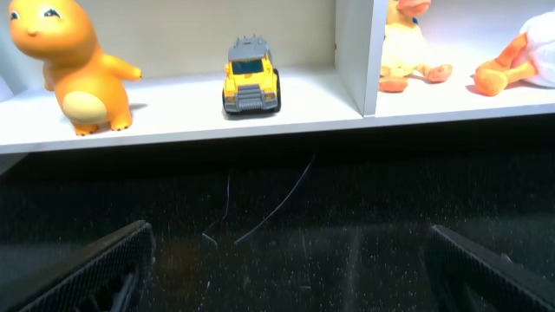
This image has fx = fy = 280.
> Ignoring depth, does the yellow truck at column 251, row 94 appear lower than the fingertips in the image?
No.
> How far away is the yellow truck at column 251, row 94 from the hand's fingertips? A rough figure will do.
0.23 m.
